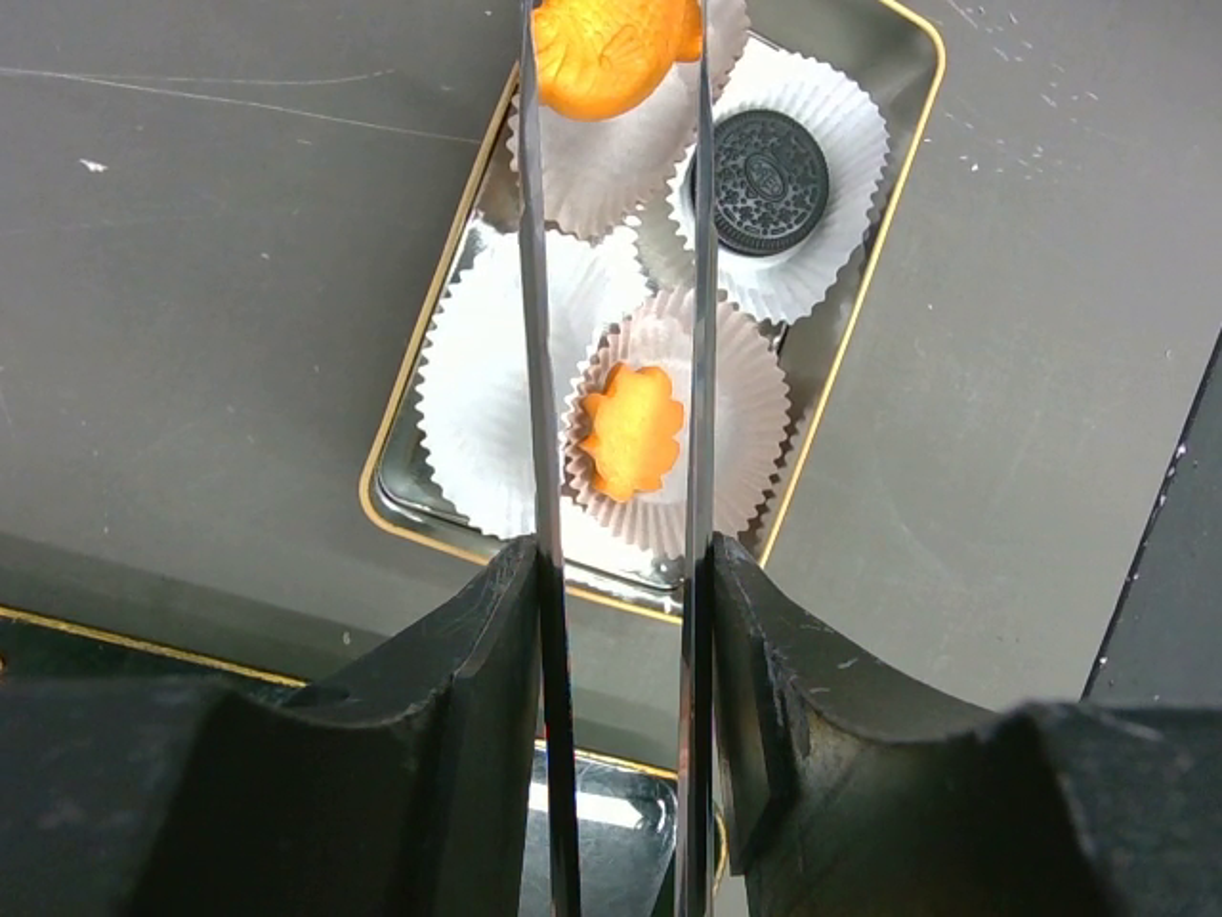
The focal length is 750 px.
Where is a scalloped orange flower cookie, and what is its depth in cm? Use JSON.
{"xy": [634, 415], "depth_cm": 23.3}
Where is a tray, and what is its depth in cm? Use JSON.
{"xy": [871, 39], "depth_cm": 22.6}
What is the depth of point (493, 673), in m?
0.093
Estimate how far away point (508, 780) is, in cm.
10.3
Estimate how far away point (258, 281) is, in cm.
22.7
